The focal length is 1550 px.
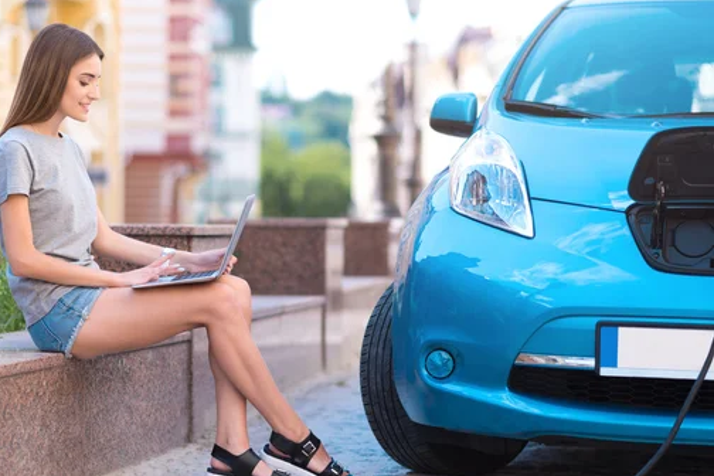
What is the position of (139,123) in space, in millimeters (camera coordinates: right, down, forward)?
(-8216, -4309, 58375)

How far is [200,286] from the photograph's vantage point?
471cm

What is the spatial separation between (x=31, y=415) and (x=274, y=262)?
448 cm

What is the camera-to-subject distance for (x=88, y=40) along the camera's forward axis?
4691 millimetres

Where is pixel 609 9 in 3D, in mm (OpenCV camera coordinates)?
(867, -784, 5322)

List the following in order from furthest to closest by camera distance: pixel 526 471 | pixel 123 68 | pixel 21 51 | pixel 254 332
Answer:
pixel 123 68 > pixel 21 51 > pixel 254 332 > pixel 526 471

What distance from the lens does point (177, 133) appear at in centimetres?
6623

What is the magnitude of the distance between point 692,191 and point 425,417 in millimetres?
980

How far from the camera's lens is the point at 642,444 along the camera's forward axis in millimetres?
4240

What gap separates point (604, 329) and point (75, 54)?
5.82ft

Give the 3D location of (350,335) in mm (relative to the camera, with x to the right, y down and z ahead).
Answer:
(-41, 625, 9966)

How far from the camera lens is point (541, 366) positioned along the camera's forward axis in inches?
164

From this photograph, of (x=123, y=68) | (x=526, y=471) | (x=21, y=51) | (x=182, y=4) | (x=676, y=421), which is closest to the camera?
(x=676, y=421)

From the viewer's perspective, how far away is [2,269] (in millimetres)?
6537

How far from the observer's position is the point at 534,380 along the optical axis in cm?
425

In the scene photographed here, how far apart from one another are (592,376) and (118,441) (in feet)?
5.89

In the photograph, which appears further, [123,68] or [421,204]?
[123,68]

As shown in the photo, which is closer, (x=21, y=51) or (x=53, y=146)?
(x=53, y=146)

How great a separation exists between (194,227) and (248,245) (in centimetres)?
308

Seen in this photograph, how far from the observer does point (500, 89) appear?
197 inches

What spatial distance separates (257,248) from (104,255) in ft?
11.9

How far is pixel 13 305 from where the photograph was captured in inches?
239

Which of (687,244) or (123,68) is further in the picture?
(123,68)
